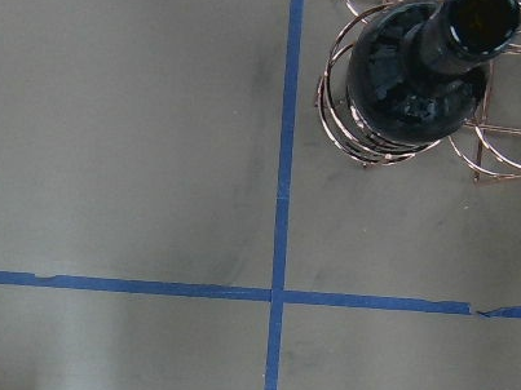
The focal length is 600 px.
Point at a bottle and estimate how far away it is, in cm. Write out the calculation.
Pixel: (418, 71)
Opposite edges: (367, 24), (485, 82)
Apparent span = sqrt((485 - 367)**2 + (82 - 24)**2) = 131 px
True span ~ 6.6 cm
Depth = focal length * true span / apparent span = 600 * 6.6 / 131 = 30.2 cm
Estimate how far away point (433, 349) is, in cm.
47.9
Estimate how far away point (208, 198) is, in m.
0.46
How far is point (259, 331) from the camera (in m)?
0.47
